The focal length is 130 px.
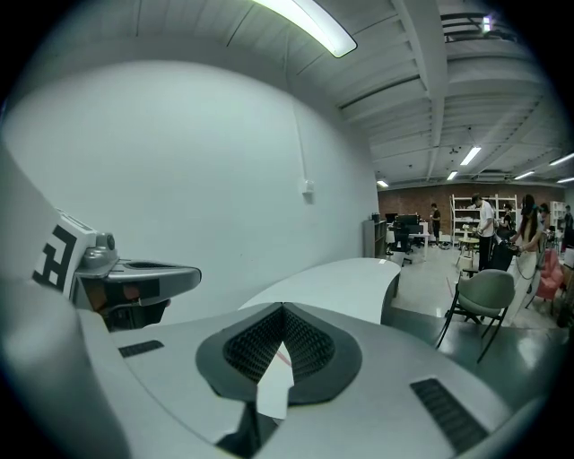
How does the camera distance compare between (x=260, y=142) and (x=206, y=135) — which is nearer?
(x=206, y=135)

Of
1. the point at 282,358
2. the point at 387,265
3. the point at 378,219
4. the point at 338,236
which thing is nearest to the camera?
the point at 282,358

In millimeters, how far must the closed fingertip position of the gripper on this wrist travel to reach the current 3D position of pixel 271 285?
705

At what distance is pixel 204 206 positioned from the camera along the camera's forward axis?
537mm

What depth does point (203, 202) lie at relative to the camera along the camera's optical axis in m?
0.533

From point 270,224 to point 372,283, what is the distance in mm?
645

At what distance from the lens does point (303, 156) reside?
907 mm

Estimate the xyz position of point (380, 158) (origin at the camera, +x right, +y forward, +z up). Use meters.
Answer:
(2.345, 2.679, 1.879)

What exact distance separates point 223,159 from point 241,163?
0.094 m

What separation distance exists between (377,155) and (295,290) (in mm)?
3582

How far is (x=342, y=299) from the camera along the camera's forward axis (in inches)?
21.58

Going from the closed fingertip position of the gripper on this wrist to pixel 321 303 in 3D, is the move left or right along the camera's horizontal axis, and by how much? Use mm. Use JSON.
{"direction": "right", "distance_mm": 165}

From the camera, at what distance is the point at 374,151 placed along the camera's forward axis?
96.08 inches

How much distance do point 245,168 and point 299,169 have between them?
396 millimetres

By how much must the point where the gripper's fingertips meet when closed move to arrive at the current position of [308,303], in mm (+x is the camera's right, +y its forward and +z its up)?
(112, 449, -246)

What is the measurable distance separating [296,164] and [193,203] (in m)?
0.681

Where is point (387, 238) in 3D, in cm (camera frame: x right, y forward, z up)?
(166.6, 190.4, -6.5)

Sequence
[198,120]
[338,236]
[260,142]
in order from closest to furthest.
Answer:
[198,120]
[260,142]
[338,236]

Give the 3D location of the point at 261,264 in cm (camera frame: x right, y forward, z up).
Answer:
(-12.7, 72.6, -16.3)

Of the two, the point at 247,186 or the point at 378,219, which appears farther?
the point at 378,219

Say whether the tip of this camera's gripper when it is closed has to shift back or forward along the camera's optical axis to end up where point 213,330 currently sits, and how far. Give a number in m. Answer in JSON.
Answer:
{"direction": "back", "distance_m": 0.046}

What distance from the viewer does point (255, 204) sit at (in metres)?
0.694

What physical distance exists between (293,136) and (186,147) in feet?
2.283

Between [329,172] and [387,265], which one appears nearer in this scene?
[387,265]

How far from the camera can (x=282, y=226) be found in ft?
2.655

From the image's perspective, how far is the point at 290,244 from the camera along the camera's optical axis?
2.798 ft

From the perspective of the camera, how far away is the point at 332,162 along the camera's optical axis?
1.143m
